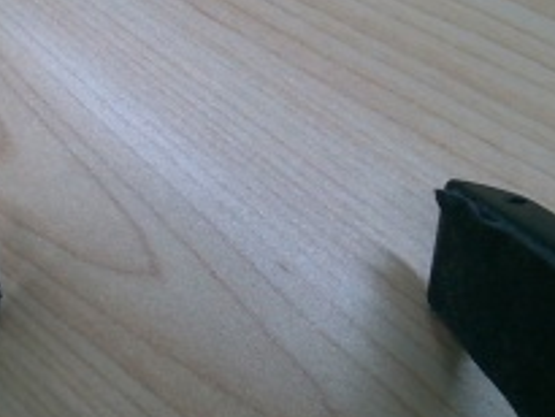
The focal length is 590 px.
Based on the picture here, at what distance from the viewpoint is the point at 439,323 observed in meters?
0.121

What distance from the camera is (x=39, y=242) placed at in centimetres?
11.1

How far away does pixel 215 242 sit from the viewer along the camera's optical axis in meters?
0.119

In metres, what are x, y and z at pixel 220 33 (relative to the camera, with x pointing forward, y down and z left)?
(0.143, -0.043, 0.014)

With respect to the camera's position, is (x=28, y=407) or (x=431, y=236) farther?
(x=431, y=236)

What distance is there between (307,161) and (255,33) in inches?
1.47

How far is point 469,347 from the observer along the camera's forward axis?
92 millimetres

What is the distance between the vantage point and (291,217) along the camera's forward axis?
4.90 inches

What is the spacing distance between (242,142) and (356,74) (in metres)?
0.035

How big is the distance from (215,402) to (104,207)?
1.71 inches

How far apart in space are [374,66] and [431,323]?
0.204 feet

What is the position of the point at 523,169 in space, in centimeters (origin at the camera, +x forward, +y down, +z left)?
(14.1, -0.9, -5.3)

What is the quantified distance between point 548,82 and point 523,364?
0.308 feet

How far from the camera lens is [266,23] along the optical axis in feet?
0.482

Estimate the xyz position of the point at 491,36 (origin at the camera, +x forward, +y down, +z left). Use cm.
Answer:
(15.8, -4.3, -5.2)

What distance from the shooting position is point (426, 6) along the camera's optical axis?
0.521 ft

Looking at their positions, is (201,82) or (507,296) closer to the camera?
(507,296)

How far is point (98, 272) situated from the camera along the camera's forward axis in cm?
11.1

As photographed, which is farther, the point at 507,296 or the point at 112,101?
the point at 112,101

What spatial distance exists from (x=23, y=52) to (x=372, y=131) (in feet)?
0.273

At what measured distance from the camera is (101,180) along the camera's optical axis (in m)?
0.119
